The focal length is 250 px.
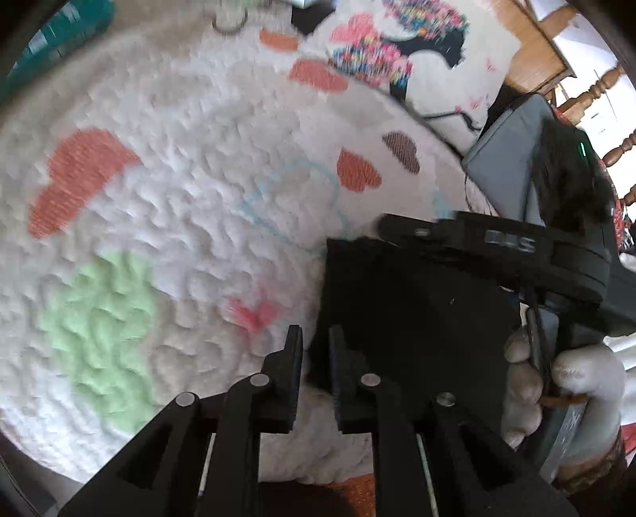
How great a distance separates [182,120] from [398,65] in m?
0.34

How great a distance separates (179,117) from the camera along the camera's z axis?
0.15 meters

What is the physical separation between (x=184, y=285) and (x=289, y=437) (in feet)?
0.36

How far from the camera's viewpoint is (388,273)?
20.1cm

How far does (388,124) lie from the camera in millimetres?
310

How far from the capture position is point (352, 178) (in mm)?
232

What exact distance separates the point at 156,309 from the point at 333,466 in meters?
0.15

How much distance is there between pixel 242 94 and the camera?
196mm

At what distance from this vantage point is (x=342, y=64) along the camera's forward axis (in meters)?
0.29

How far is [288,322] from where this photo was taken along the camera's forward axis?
0.15 metres

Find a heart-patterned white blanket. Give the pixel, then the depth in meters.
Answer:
(179, 199), 0.139 meters

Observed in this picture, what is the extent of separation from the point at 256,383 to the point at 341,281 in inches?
4.55

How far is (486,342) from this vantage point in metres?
0.23

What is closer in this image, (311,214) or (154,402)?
(154,402)

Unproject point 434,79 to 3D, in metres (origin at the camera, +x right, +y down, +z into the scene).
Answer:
(0.195, -0.313, 0.281)

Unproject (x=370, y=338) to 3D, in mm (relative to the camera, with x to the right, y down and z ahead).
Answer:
(40, 51, 172)

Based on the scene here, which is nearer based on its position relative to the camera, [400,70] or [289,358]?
[289,358]

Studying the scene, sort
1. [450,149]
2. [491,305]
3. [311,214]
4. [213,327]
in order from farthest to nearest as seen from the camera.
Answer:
1. [450,149]
2. [491,305]
3. [311,214]
4. [213,327]
